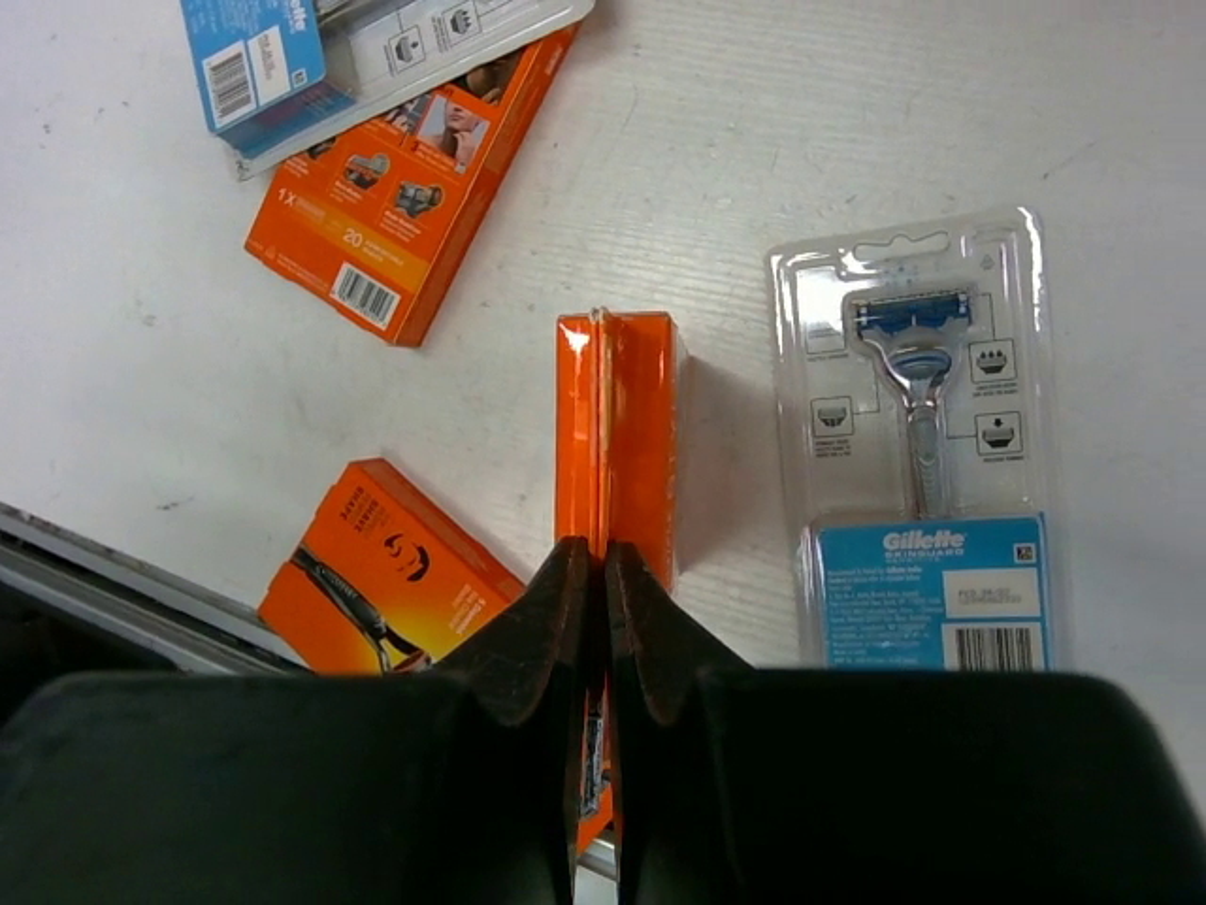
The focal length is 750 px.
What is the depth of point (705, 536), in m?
0.325
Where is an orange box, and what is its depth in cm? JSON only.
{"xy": [370, 217], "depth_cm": 33.9}
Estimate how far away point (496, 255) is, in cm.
34.8
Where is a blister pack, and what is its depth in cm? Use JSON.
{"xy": [911, 329], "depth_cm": 28.6}
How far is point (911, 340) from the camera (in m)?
0.285
